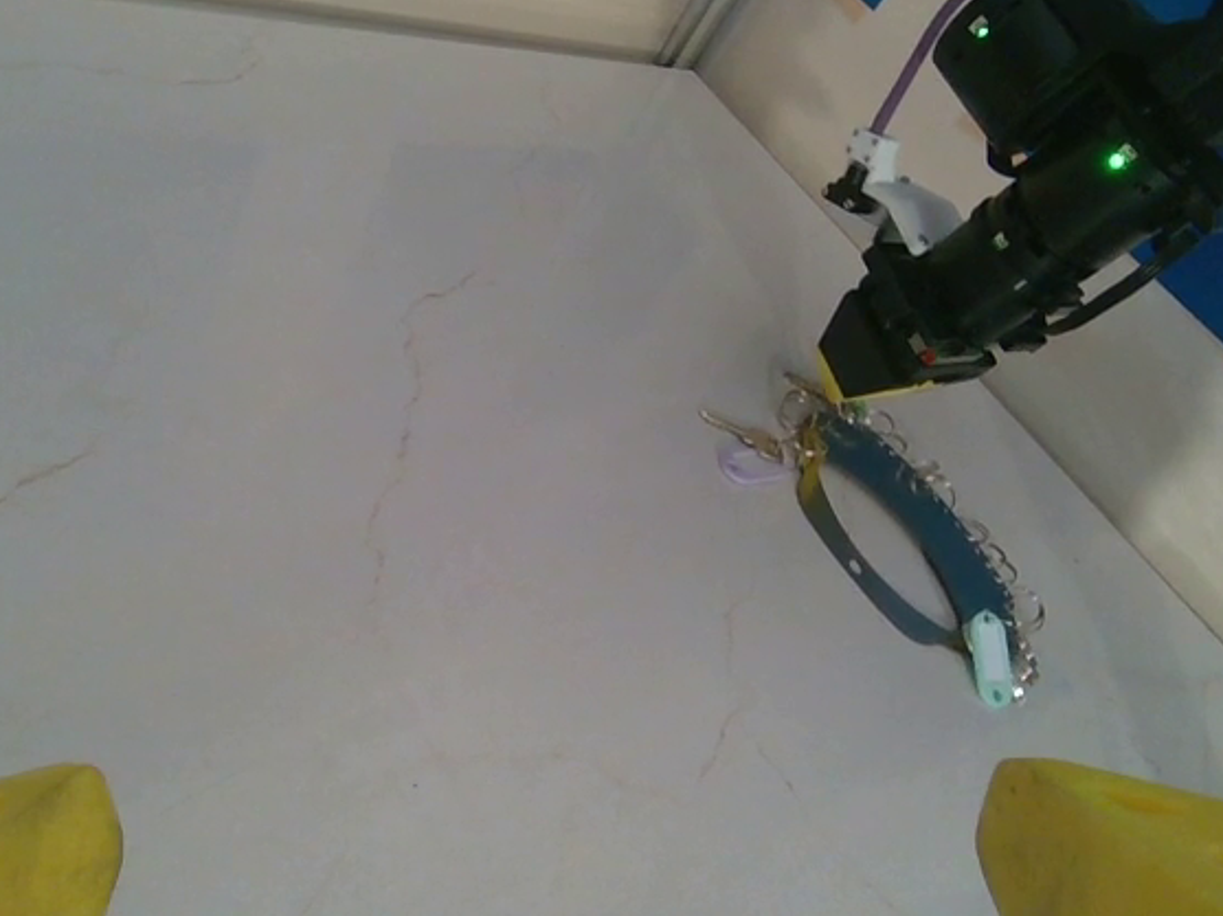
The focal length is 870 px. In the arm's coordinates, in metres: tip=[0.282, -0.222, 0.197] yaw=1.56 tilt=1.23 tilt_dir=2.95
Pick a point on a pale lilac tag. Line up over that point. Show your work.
Pale lilac tag: pixel (747, 464)
Going straight down, the gripper lands: below the image
Offset right in the image ≈ 0.211 m
Offset up in the image ≈ 0.284 m
Image right, in the arm's axes = (cos(yaw), sin(yaw)) = (cos(1.56), sin(1.56)) = (0.011, 1.000)
Image up, in the arm's axes = (-sin(yaw), cos(yaw)) = (-1.000, 0.011)
Move = offset right × image right + offset up × image up = 0.211 × (0.011, 1.000) + 0.284 × (-1.000, 0.011) = (-0.282, 0.214) m
Target = tip + move = (0.282, -0.222) + (-0.282, 0.214) = (0.000, -0.008) m
Length of the move = √((-0.282)² + 0.214²) = 0.354 m
Lined up already (within 0.02 m)? 0.354 ≥ 0.02, so no
